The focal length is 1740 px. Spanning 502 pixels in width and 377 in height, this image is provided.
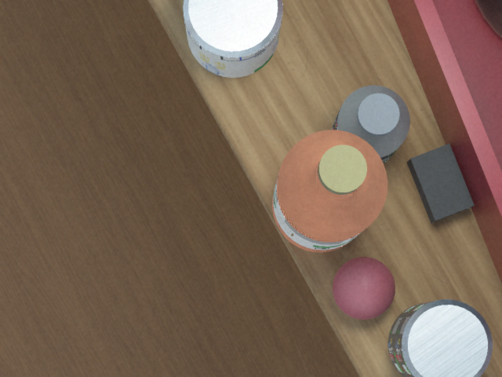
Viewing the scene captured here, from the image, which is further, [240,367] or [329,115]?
[240,367]

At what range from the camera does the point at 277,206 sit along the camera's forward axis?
1.275m

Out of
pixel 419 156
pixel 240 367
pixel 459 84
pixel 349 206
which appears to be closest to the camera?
pixel 349 206

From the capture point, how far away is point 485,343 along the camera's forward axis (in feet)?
4.133

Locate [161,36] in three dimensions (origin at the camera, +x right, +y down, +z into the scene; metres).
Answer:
(-0.111, -0.188, 2.161)

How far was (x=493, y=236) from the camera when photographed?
1.336 metres

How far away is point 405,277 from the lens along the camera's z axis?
138.5 cm

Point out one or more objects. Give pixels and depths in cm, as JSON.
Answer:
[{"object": "ball", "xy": [364, 287], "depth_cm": 133.5}, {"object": "can", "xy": [440, 341], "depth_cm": 126.0}]

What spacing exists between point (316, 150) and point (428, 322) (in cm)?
17.2

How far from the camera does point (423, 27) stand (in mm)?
1285

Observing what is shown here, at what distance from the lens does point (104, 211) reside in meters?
2.142

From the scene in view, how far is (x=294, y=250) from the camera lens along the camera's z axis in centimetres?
138.6

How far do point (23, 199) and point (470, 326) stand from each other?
0.988 meters

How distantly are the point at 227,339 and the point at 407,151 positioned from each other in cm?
78.2

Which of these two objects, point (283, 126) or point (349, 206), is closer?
point (349, 206)

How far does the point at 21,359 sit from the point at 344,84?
861 millimetres

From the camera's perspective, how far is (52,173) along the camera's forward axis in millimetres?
2146

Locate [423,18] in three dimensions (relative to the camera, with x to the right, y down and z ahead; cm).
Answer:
(12.6, -12.5, 128.1)
